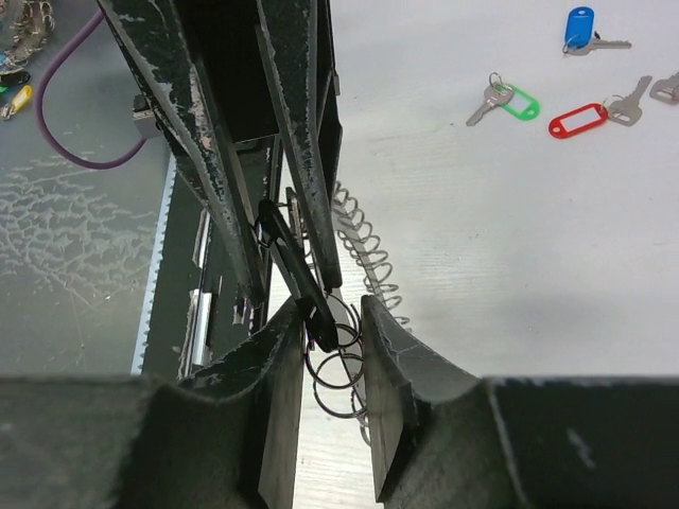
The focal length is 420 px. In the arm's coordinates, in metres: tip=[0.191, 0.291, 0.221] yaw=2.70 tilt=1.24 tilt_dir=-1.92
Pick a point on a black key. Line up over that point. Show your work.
Black key: pixel (293, 265)
Spot straight below the gripper: (334, 302)
Error right in the picture ≈ -0.004 m
Error up in the picture ≈ 0.005 m
Picture right, in the arm's axes = (cos(yaw), sin(yaw)) = (cos(2.70), sin(2.70)) = (-0.904, 0.427)
Picture up, in the arm's axes = (-sin(yaw), cos(yaw)) = (-0.427, -0.904)
Move = error right × picture right + error up × picture up = -0.004 × (-0.904, 0.427) + 0.005 × (-0.427, -0.904) = (0.001, -0.006) m
New position = tip + move = (0.191, 0.291) + (0.001, -0.006) = (0.192, 0.285) m
Length of the move = √(0.001² + (-0.006)²) = 0.006 m
Lined up before the move (within 0.02 m)? 0.006 < 0.02, so yes
